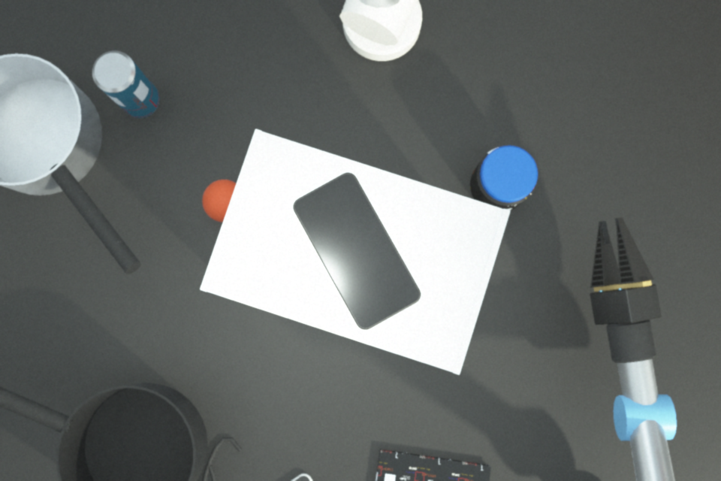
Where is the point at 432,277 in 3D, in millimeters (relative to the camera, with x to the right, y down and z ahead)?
(72, 37, 841)

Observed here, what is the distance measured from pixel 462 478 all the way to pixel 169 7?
0.756 m

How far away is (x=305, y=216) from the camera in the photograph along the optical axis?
0.840 metres

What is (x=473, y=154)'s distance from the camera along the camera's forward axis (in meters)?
1.163

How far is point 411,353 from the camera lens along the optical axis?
83.3 centimetres

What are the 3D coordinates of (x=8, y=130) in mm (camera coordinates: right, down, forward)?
(-483, -151, 1165)

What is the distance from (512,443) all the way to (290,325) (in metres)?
0.334

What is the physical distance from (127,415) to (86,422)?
5.1 cm

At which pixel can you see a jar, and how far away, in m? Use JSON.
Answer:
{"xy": [504, 177], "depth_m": 1.062}

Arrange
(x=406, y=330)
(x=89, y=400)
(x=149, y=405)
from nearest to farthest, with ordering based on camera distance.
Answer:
(x=406, y=330) < (x=89, y=400) < (x=149, y=405)

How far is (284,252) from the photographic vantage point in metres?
0.844

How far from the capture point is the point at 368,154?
3.818 ft

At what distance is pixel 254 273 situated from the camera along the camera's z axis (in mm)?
842

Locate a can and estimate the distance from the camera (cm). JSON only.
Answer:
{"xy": [125, 84], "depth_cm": 103.9}

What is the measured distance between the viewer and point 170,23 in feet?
3.884

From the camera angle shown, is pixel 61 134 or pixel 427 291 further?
pixel 61 134

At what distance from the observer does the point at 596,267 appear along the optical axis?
3.490 ft

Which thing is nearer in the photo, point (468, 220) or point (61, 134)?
point (468, 220)

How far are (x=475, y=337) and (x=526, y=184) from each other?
0.221m
